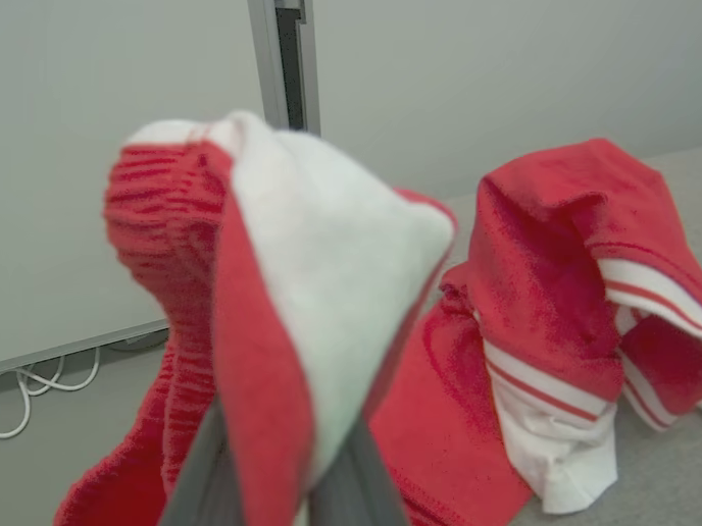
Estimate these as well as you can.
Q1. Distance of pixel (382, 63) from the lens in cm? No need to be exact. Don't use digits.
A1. sixty-seven centimetres

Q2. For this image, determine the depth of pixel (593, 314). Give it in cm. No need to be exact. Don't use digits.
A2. twenty-four centimetres

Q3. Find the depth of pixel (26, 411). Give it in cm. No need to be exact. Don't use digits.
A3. seventy-one centimetres

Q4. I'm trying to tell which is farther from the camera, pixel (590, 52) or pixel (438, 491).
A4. pixel (590, 52)

